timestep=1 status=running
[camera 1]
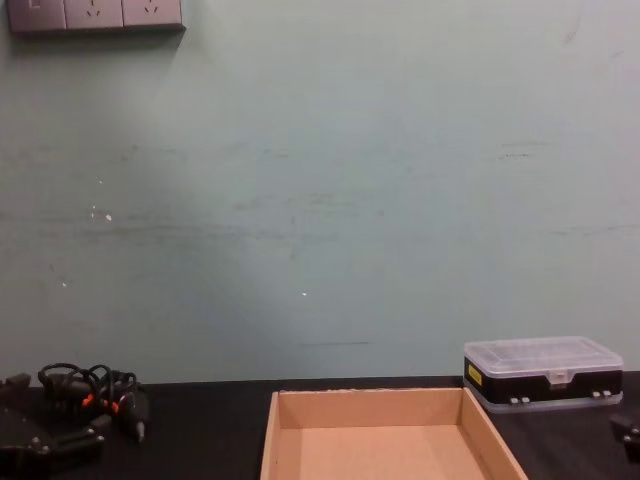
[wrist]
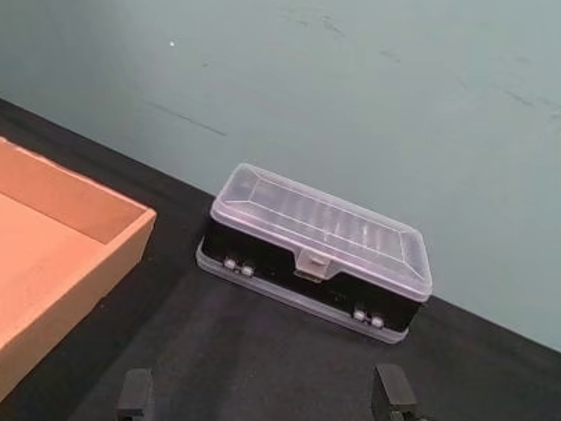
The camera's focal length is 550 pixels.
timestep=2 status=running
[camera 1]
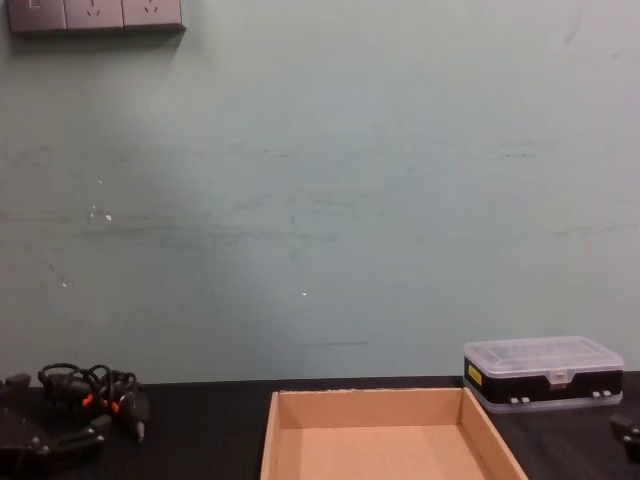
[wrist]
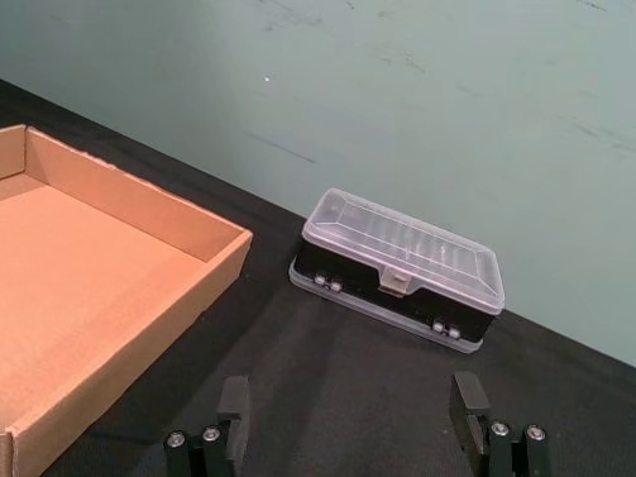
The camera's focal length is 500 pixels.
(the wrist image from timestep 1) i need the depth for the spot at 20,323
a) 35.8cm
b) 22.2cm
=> b
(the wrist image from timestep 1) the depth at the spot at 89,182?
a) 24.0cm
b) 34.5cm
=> b
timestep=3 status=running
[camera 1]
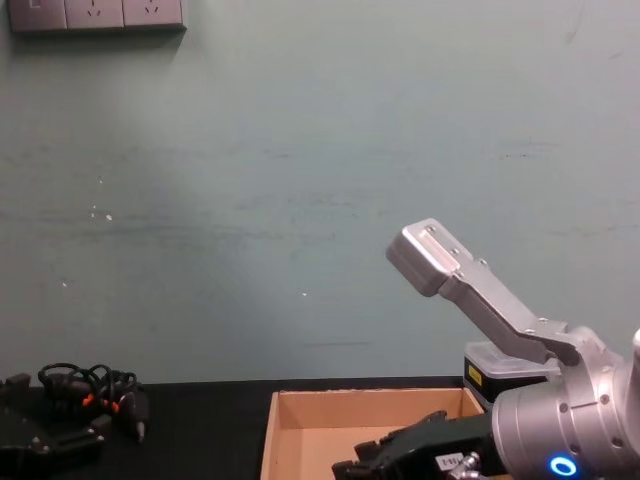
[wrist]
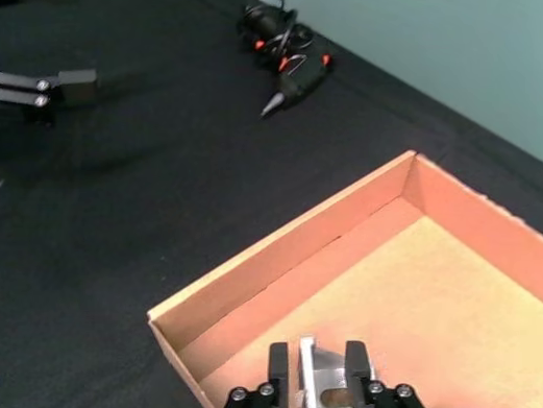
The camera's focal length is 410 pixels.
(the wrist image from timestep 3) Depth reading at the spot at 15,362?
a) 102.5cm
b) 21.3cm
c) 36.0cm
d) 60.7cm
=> b
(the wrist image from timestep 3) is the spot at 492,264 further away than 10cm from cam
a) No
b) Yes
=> b
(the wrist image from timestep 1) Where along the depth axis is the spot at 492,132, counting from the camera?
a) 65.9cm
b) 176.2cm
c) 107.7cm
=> a
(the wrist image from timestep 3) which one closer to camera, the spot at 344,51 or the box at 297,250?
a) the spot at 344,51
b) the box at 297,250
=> b
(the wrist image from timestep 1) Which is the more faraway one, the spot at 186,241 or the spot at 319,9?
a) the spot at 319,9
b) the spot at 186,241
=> a
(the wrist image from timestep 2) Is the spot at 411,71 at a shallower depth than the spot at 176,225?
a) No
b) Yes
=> a
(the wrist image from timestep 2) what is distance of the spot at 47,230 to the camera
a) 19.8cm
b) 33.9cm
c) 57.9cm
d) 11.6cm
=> b
